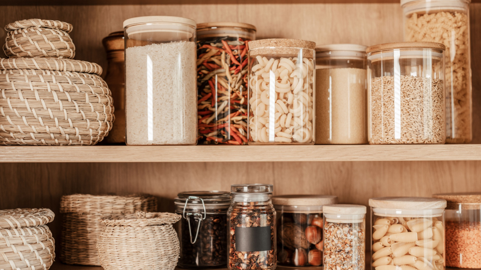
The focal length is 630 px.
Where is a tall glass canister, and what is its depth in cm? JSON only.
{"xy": [160, 81], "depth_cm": 88.0}
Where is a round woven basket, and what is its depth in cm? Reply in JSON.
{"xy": [89, 224], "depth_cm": 97.4}
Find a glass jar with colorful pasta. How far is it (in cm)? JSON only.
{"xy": [223, 81], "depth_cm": 94.8}
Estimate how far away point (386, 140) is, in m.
0.900
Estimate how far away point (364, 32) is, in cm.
107.5
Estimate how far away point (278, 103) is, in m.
0.889
